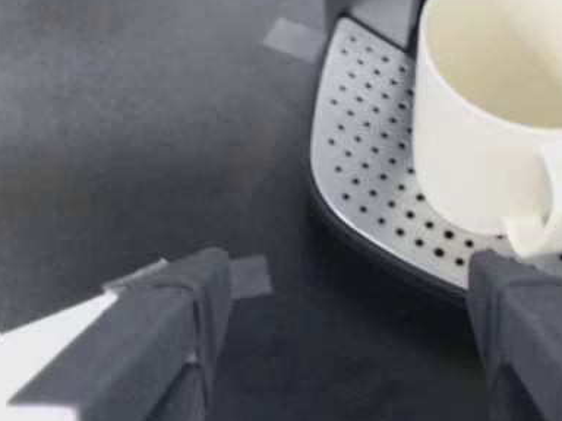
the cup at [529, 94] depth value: 38.8 cm.
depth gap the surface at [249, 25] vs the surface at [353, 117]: 6.8 cm.
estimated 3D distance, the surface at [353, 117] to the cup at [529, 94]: 7.6 cm.
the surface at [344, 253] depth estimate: 41.2 cm.
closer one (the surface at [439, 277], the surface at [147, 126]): The surface at [439, 277].
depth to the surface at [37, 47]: 47.1 cm.
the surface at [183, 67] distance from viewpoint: 46.4 cm.
